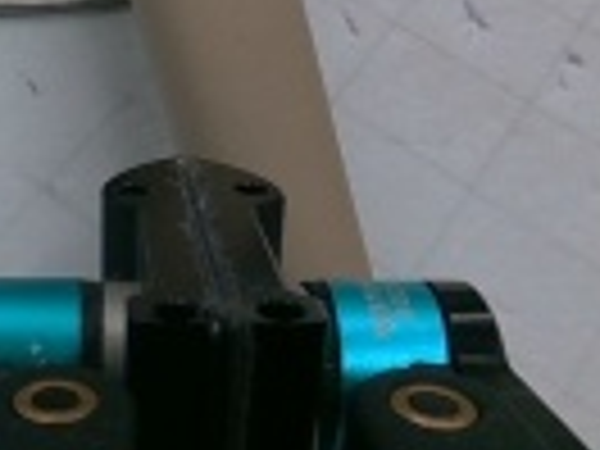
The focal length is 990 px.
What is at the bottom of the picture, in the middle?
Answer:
It is a black part of the gripper.
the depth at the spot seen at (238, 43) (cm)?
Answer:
around 10.6 cm
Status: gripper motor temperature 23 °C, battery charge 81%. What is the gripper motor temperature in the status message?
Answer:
The gripper motor temperature is 23 °C.
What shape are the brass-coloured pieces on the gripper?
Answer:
They are round rings with a hole in the middle.
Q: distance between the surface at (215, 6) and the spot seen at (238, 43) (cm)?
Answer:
around 0.5 cm
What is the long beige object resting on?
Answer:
It appears to be resting on a pale surface marked with thin lines.
